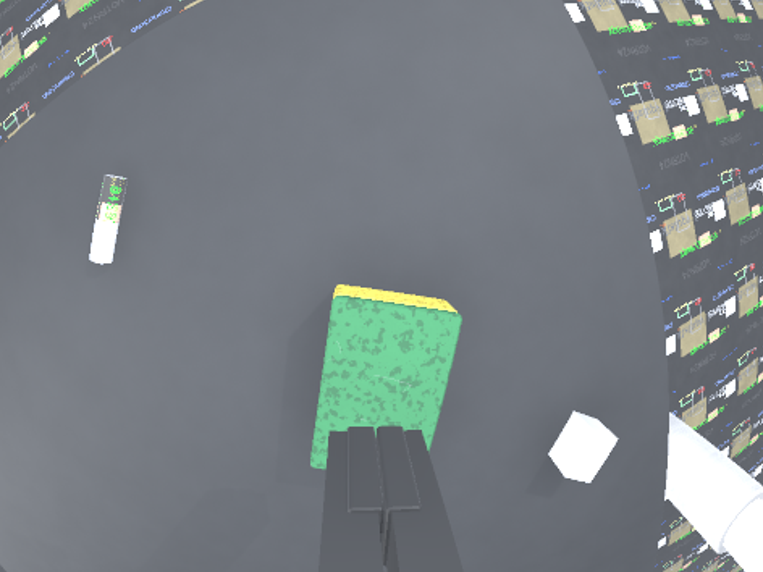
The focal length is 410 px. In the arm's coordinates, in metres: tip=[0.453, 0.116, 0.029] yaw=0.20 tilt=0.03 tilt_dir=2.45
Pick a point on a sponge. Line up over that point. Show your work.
Sponge: pixel (383, 364)
Going straight down, the gripper lands at: (368, 385)
Error right in the picture ≈ 0.007 m
Error up in the picture ≈ 0.011 m
Picture right, in the arm's axes = (cos(yaw), sin(yaw)) = (cos(0.20), sin(0.20)) = (0.980, 0.199)
Picture up, in the arm's axes = (-sin(yaw), cos(yaw)) = (-0.199, 0.980)
Move = error right × picture right + error up × picture up = 0.007 × (0.980, 0.199) + 0.011 × (-0.199, 0.980) = (0.005, 0.012) m
Target = tip + move = (0.453, 0.116) + (0.005, 0.012) = (0.458, 0.128) m
Distance to move = √(0.005² + 0.012²) = 0.013 m
Lined up to begin with (within 0.02 m)? 0.013 < 0.02, so yes
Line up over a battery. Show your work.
Battery: pixel (107, 218)
Going straight down, the gripper lands at: (368, 385)
Error right in the picture ≈ -0.143 m
Error up in the picture ≈ 0.085 m
Picture right, in the arm's axes = (cos(yaw), sin(yaw)) = (cos(0.20), sin(0.20)) = (0.980, 0.199)
Picture up, in the arm's axes = (-sin(yaw), cos(yaw)) = (-0.199, 0.980)
Move = error right × picture right + error up × picture up = -0.143 × (0.980, 0.199) + 0.085 × (-0.199, 0.980) = (-0.157, 0.055) m
Target = tip + move = (0.453, 0.116) + (-0.157, 0.055) = (0.296, 0.171) m
Distance to move = √((-0.157)² + 0.055²) = 0.166 m
Lined up to begin with (within 0.02 m)? 0.166 ≥ 0.02, so no
